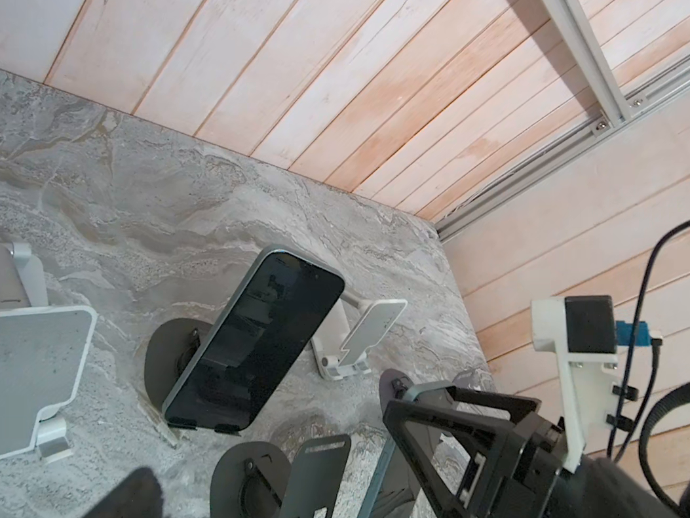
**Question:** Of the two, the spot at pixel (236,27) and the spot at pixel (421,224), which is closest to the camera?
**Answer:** The spot at pixel (236,27) is the nearer one.

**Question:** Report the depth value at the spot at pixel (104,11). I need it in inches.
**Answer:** Its depth is about 14.9 in.

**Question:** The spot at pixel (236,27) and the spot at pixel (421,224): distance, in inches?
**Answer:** My estimate is 20.0 in.

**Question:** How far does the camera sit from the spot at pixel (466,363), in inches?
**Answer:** Close to 28.6 in.

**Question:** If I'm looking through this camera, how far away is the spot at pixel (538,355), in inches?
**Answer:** Somewhere near 31.3 in.

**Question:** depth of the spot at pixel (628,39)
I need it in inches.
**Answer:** I'd say 23.5 in.

